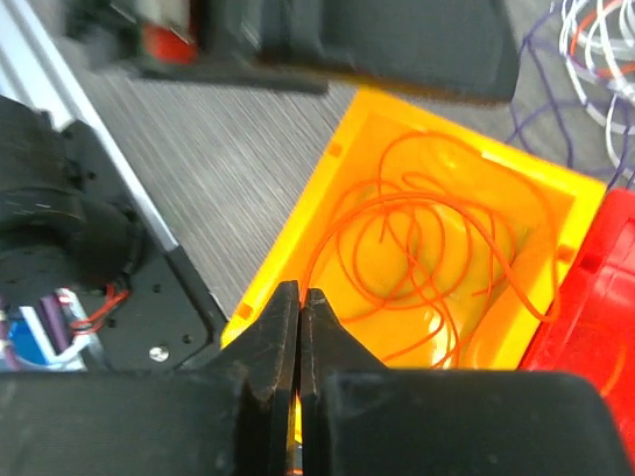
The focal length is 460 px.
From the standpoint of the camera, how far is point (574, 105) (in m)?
0.279

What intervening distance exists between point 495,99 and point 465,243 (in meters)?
0.167

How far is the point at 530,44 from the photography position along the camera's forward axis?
0.290 meters

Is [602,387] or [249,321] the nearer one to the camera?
[249,321]

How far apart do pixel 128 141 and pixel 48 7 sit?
151mm

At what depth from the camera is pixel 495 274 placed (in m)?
0.264

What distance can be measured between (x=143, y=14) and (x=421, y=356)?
0.773ft

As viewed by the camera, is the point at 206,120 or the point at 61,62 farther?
the point at 61,62

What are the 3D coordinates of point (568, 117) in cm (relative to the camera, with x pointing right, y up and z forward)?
(15.2, 7.3, 27.8)

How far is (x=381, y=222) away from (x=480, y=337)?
9.2cm

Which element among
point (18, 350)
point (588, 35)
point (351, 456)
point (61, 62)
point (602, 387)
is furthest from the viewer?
point (61, 62)

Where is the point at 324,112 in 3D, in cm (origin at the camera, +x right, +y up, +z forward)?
(0.5, 8.4, 30.9)

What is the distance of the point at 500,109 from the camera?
0.941 ft

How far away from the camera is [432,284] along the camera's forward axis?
27.2 centimetres

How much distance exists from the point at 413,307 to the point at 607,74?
0.184 meters

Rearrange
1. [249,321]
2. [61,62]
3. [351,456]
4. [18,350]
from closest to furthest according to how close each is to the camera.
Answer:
1. [351,456]
2. [249,321]
3. [18,350]
4. [61,62]

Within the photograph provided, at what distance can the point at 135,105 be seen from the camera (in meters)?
0.340

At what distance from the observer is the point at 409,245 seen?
0.914 ft

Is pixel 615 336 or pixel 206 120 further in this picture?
pixel 206 120

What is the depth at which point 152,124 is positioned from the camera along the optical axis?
33.4 cm

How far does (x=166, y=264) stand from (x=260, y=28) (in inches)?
10.39

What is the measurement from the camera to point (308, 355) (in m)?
0.089

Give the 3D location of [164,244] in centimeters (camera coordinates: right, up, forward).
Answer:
(-10.6, -0.5, 31.5)
